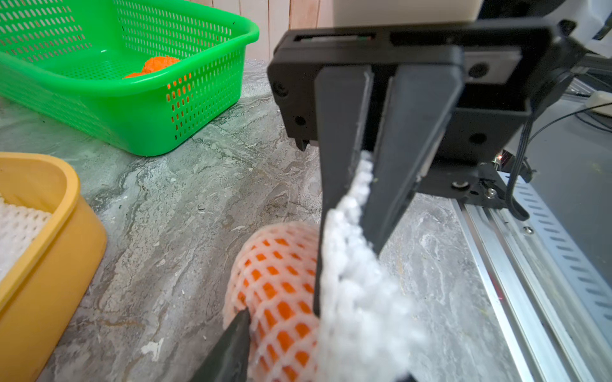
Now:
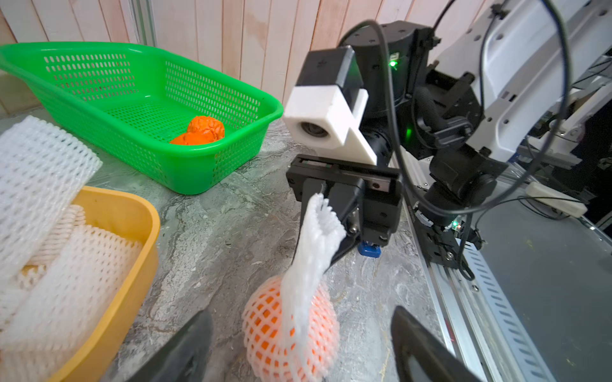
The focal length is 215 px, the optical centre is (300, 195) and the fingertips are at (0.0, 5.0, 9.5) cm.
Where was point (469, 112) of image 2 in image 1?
out of view
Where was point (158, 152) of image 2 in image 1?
[78, 93]
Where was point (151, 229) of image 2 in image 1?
[65, 191]
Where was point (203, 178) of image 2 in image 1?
[163, 130]
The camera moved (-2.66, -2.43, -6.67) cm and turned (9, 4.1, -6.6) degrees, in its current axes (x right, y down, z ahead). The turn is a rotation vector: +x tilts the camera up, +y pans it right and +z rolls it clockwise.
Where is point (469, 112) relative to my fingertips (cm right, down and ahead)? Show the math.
In image 1: out of view, so can't triangulate
Estimated depth ~ 22.5 cm
Right of the camera ~ 17.8 cm
Down from the camera ~ -8.2 cm
From the fingertips = (right, down, depth) - fingertips = (17.8, -8.2, 22.5) - (0.0, 5.0, 9.5) = (17.8, -13.2, 13.0) cm
If I closed now, would that point be between the fingertips? no
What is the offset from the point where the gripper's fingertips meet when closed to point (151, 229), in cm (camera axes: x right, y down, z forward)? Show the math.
In image 1: (65, 191)
Lens distortion: small
Without the rotation = (65, 191) rotated by (-9, -4.1, 6.6) degrees = (29, 196)
Disparity in x = 29 - 151 = -122 px
Pixels from centre = 29 - 300 = -271 px
Depth = (focal length * move right - pixels from centre * move ahead) / disparity = (215 * (-2.66) - (-271) * (-6.67)) / (-122) = (-571.9 - 1807.57) / (-122) = -2379.47 / (-122) = 19.5 cm
Right of the camera ~ -13.6 cm
Down from the camera ~ 2.9 cm
From the fingertips = (right, down, depth) - fingertips = (-13.6, 2.9, 19.5) - (0.0, 5.0, 9.5) = (-13.6, -2.1, 10.0) cm
If I closed now, would that point be between the fingertips? no
